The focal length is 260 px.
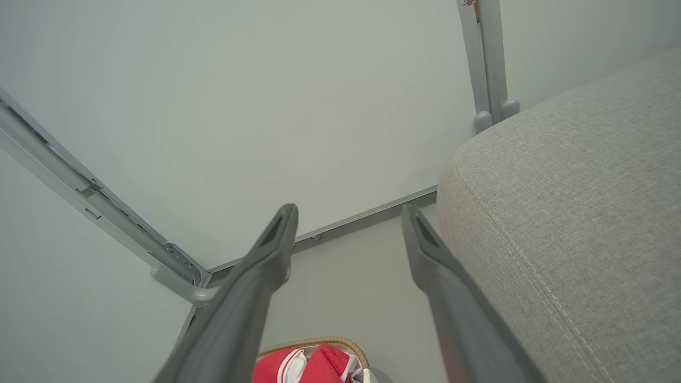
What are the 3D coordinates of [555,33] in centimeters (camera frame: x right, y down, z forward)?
(44.2, -32.7, 51.1)

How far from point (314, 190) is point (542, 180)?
0.53 m

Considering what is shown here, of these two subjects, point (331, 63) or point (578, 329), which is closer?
point (578, 329)

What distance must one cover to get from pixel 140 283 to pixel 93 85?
0.47 meters

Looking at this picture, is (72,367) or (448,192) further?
(72,367)

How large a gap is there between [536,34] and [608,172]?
0.46 meters

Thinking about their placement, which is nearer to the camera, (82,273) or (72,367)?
(72,367)

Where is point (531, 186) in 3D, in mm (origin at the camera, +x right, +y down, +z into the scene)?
(190, -6, 256)

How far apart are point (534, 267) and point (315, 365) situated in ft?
1.05

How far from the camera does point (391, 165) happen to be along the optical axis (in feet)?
2.22

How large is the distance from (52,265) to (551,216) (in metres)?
0.82

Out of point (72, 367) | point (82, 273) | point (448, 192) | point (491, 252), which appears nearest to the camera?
point (491, 252)

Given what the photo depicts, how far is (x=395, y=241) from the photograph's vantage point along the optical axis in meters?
0.73

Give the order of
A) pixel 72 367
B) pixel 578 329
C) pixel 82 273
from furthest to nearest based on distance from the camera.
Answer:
pixel 82 273
pixel 72 367
pixel 578 329

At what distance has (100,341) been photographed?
0.52 meters

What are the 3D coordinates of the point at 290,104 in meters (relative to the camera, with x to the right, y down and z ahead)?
(-0.109, -0.196, 0.579)

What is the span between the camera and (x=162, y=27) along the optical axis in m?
0.48

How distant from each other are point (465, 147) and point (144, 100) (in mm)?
650

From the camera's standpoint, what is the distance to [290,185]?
2.298 feet

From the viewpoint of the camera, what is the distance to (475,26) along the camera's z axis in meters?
0.51

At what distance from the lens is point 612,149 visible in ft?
0.75

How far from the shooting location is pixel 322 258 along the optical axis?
2.631ft

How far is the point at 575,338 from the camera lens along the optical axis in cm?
17.2
